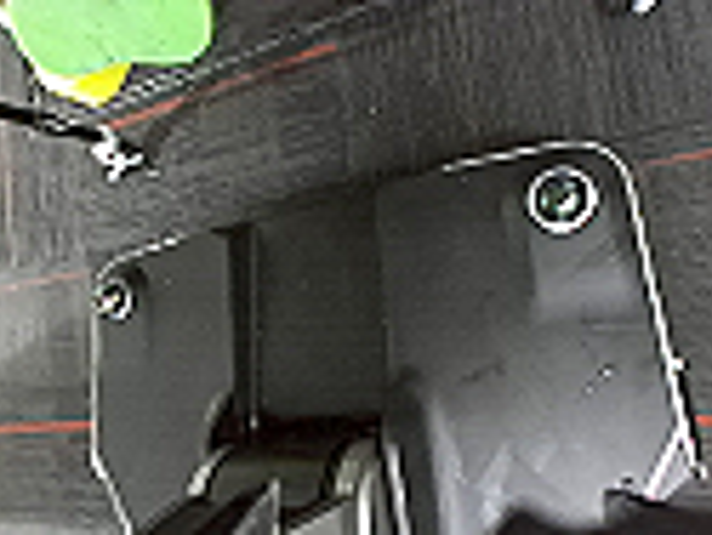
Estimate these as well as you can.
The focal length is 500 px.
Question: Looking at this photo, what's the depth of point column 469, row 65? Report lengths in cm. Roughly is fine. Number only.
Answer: 72

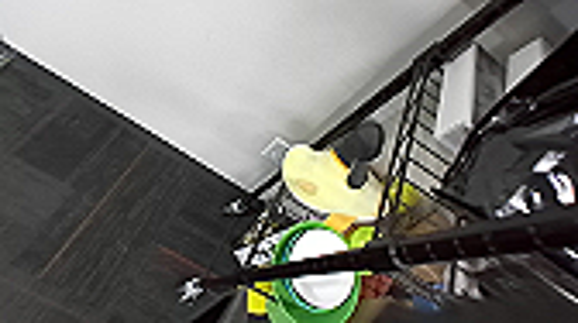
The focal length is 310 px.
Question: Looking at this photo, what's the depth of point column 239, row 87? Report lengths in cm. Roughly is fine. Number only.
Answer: 76

